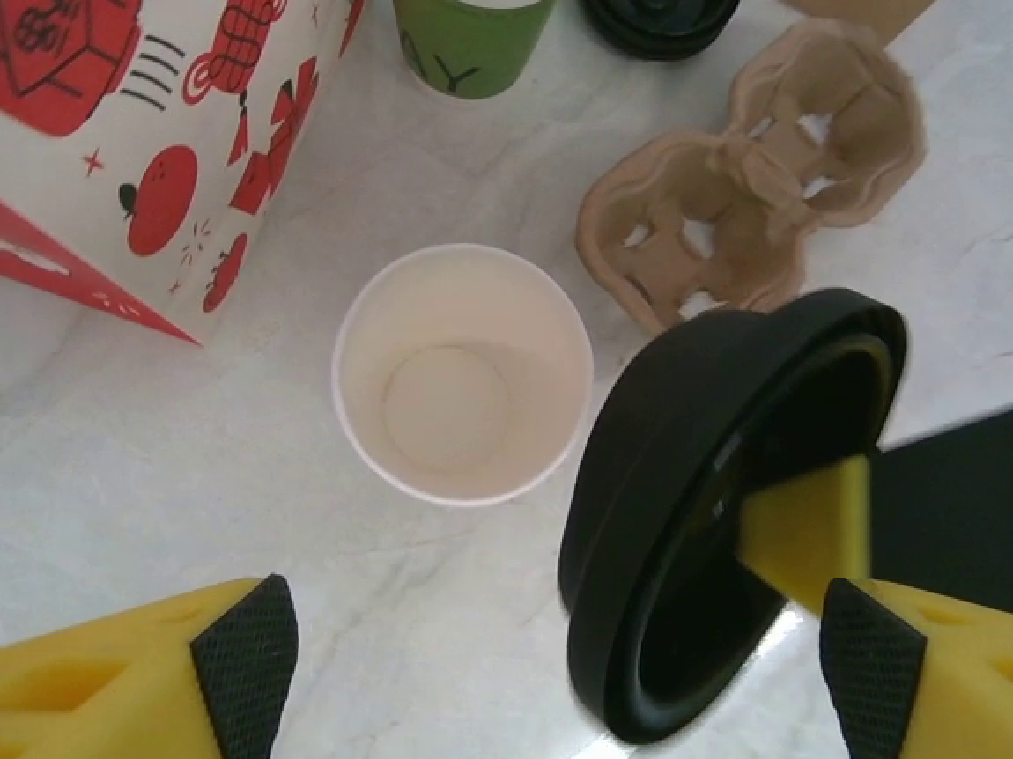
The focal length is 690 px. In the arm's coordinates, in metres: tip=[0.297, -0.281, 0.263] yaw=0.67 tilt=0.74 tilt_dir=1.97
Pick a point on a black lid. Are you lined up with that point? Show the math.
Black lid: pixel (652, 458)
Spot straight below the gripper: (436, 556)
Error right in the picture ≈ 0.013 m
Error up in the picture ≈ 0.021 m
Picture right, in the arm's axes = (cos(yaw), sin(yaw)) = (cos(0.67), sin(0.67)) = (0.784, 0.621)
Picture up, in the arm's axes = (-sin(yaw), cos(yaw)) = (-0.621, 0.784)
Move = error right * picture right + error up * picture up = 0.013 * (0.784, 0.621) + 0.021 * (-0.621, 0.784) = (-0.003, 0.025) m
Target = tip + move = (0.297, -0.281) + (-0.003, 0.025) = (0.294, -0.256) m
Distance to move = sqrt((-0.003)^2 + 0.025^2) = 0.025 m
Lined up (within 0.02 m)? 0.025 >= 0.02, so no
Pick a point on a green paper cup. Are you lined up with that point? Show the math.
Green paper cup: pixel (462, 374)
Spot straight below the gripper: (436, 556)
Error right in the picture ≈ 0.010 m
Error up in the picture ≈ 0.087 m
Picture right, in the arm's axes = (cos(yaw), sin(yaw)) = (cos(0.67), sin(0.67)) = (0.784, 0.621)
Picture up, in the arm's axes = (-sin(yaw), cos(yaw)) = (-0.621, 0.784)
Move = error right * picture right + error up * picture up = 0.010 * (0.784, 0.621) + 0.087 * (-0.621, 0.784) = (-0.046, 0.074) m
Target = tip + move = (0.297, -0.281) + (-0.046, 0.074) = (0.251, -0.207) m
Distance to move = sqrt((-0.046)^2 + 0.074^2) = 0.087 m
Lined up (within 0.02 m)? 0.087 >= 0.02, so no
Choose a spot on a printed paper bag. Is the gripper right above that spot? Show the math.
Printed paper bag: pixel (159, 88)
Spot straight below the gripper: (436, 556)
Error right in the picture ≈ -0.092 m
Error up in the picture ≈ 0.132 m
Picture right, in the arm's axes = (cos(yaw), sin(yaw)) = (cos(0.67), sin(0.67)) = (0.784, 0.621)
Picture up, in the arm's axes = (-sin(yaw), cos(yaw)) = (-0.621, 0.784)
Move = error right * picture right + error up * picture up = -0.092 * (0.784, 0.621) + 0.132 * (-0.621, 0.784) = (-0.154, 0.046) m
Target = tip + move = (0.297, -0.281) + (-0.154, 0.046) = (0.143, -0.235) m
Distance to move = sqrt((-0.154)^2 + 0.046^2) = 0.161 m
Lined up (within 0.02 m)? 0.161 >= 0.02, so no
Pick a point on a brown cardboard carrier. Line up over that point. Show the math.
Brown cardboard carrier: pixel (758, 176)
Spot straight below the gripper: (436, 556)
Error right in the picture ≈ 0.151 m
Error up in the picture ≈ 0.183 m
Picture right, in the arm's axes = (cos(yaw), sin(yaw)) = (cos(0.67), sin(0.67)) = (0.784, 0.621)
Picture up, in the arm's axes = (-sin(yaw), cos(yaw)) = (-0.621, 0.784)
Move = error right * picture right + error up * picture up = 0.151 * (0.784, 0.621) + 0.183 * (-0.621, 0.784) = (0.005, 0.237) m
Target = tip + move = (0.297, -0.281) + (0.005, 0.237) = (0.302, -0.044) m
Distance to move = sqrt(0.005^2 + 0.237^2) = 0.237 m
Lined up already (within 0.02 m)? 0.237 >= 0.02, so no
